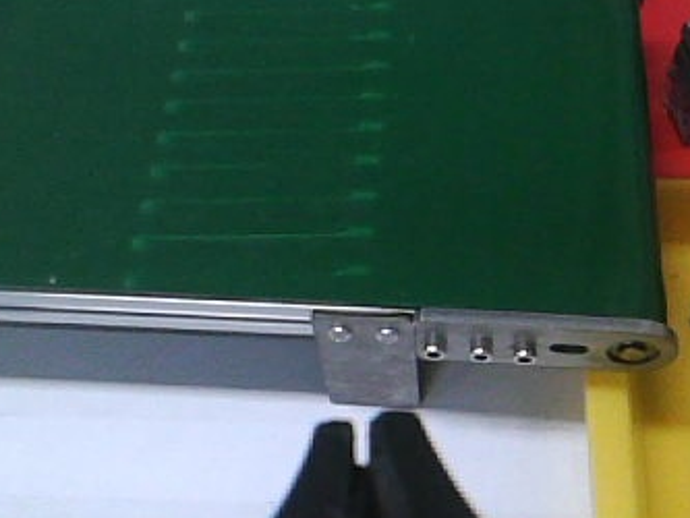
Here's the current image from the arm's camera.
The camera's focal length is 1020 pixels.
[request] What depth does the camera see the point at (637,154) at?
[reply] ~350 millimeters
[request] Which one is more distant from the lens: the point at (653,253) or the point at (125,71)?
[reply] the point at (125,71)
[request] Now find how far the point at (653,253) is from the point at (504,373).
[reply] ~82 millimeters
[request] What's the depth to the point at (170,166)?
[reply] ~358 millimeters
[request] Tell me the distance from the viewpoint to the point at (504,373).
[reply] ~384 millimeters
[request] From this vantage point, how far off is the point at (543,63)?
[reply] ~372 millimeters
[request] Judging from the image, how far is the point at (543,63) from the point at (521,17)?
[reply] ~23 millimeters
